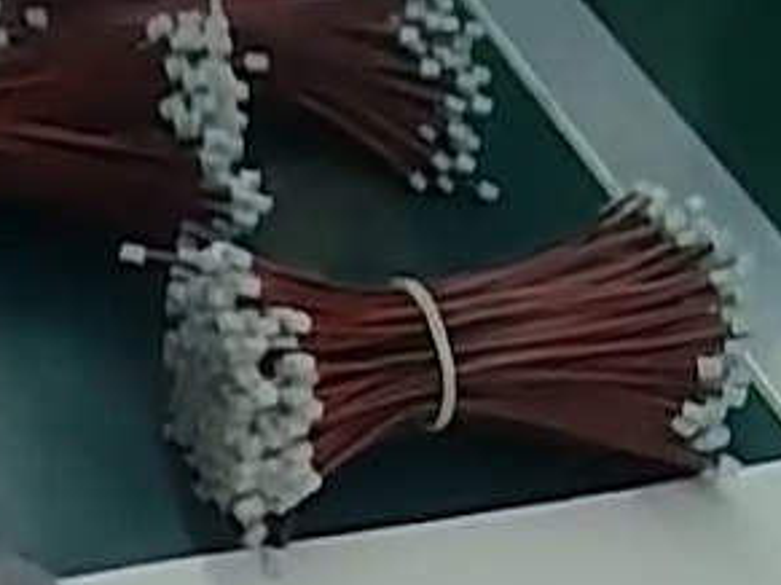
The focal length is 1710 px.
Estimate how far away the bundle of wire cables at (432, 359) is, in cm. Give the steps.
Edges: (167, 406), (740, 299)
Physical size ≈ 12.6 cm
Size in the image = sqrt((740 - 167)^2 + (406 - 299)^2) = 583 px
Depth = focal length * physical size / size in the image = 1710 * 12.6 / 583 = 37.0 cm
